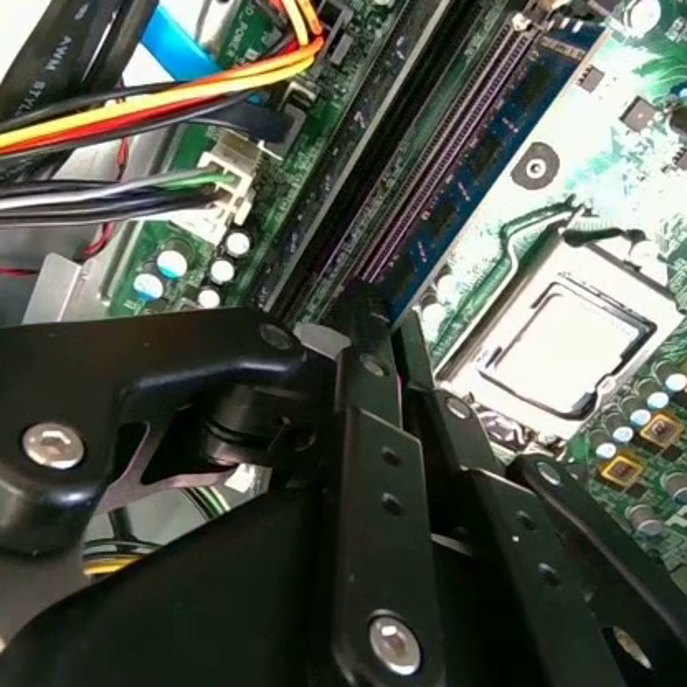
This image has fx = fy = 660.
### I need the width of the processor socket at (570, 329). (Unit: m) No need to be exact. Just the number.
0.05

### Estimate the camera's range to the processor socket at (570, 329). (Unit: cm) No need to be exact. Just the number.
18

